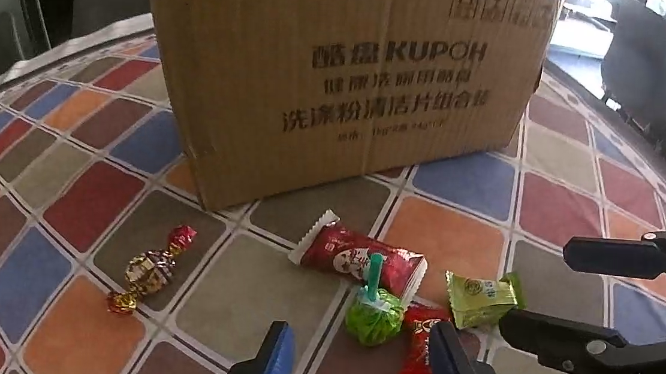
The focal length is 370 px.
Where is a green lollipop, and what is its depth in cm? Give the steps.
Position in the image: (376, 312)
Endpoints: (357, 293), (403, 312)
Size in the image = sqrt((403 - 357)^2 + (312 - 293)^2) = 50 px
True size ≈ 2.2 cm
Distance = focal length * true size / size in the image = 370 * 2.2 / 50 = 16.3 cm
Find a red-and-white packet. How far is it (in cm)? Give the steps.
Position in the image: (330, 247)
Endpoints: (306, 234), (417, 288)
Size in the image = sqrt((417 - 306)^2 + (288 - 234)^2) = 123 px
True size ≈ 6.3 cm
Distance = focal length * true size / size in the image = 370 * 6.3 / 123 = 19.0 cm
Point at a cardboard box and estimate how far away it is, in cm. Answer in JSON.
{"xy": [320, 49], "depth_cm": 15.3}
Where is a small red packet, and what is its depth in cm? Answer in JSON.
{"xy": [419, 317], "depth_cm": 17.1}
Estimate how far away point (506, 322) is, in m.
0.140
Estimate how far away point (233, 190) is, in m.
0.200
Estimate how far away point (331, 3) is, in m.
0.136
